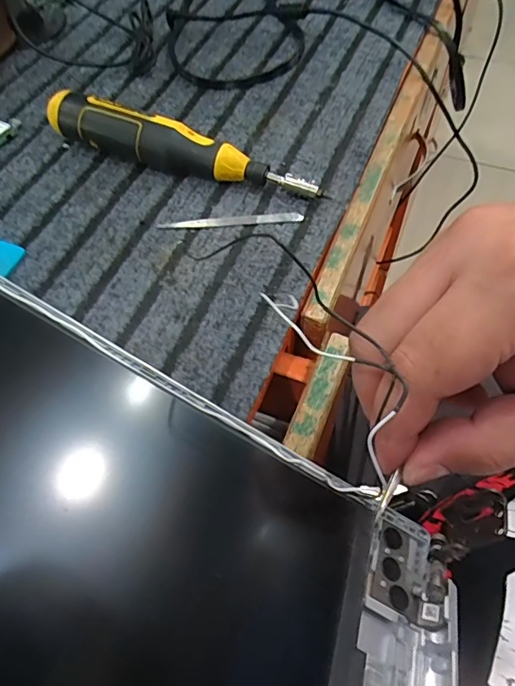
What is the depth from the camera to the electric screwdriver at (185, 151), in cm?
36.3
